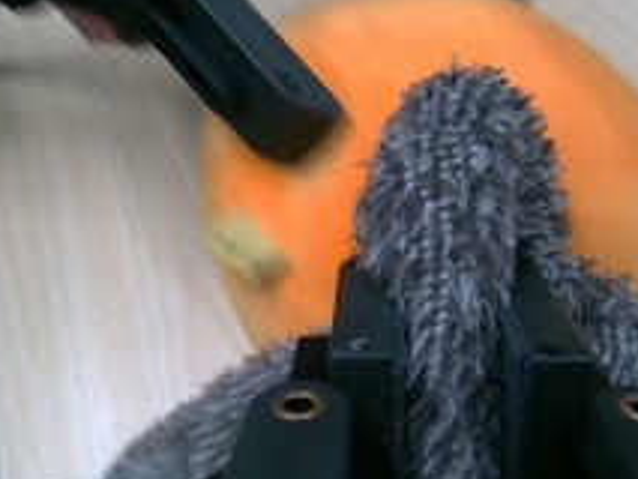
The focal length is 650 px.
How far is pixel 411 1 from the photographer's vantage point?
5.45 inches

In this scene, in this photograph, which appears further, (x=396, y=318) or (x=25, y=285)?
(x=25, y=285)

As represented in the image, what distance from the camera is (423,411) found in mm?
78

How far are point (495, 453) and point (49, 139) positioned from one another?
255mm

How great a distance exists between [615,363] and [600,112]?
0.200 ft

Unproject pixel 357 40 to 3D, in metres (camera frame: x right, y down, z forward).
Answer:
(0.008, -0.038, 0.126)

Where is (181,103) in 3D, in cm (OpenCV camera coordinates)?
(-5.9, -5.9, 28.9)

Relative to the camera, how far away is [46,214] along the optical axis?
0.255 metres

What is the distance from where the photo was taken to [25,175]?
27.0cm

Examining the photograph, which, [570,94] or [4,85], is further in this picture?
[4,85]

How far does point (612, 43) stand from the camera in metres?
0.283

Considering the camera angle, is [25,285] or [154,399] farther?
[25,285]

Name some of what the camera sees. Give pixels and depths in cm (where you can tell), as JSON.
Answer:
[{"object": "orange plush ball", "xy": [615, 148]}, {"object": "grey furry cloth", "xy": [453, 196], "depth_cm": 9.0}]

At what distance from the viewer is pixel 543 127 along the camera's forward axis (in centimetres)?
11.1

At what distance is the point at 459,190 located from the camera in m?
0.091

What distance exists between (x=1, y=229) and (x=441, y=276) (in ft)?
0.710

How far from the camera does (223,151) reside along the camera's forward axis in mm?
144

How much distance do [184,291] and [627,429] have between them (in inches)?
7.06
